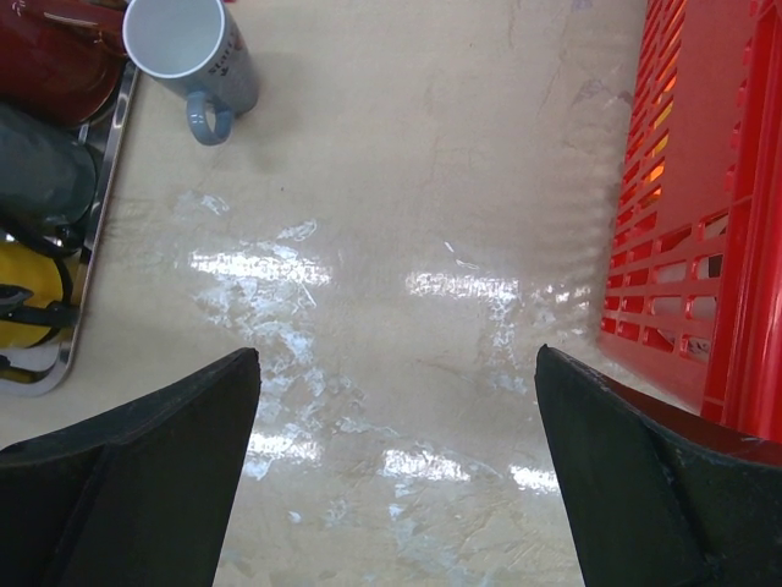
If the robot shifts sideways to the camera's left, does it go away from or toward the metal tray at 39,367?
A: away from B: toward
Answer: B
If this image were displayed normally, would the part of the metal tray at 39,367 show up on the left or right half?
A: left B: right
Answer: A
